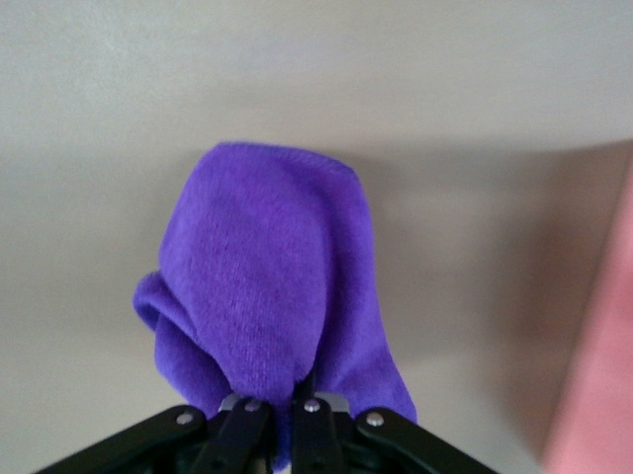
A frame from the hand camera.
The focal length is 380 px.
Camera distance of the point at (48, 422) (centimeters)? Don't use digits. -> Thirty centimetres
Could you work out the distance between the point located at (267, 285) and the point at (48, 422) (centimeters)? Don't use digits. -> Twenty-seven centimetres
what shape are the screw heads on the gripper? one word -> round
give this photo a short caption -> gripper holding a purple cloth
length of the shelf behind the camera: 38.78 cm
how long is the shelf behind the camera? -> the shelf behind the camera is 38.78 cm long.
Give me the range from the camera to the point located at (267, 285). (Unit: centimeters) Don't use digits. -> Sixteen centimetres
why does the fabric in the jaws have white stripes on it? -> it doesn't have white stripes, it's plain purple.
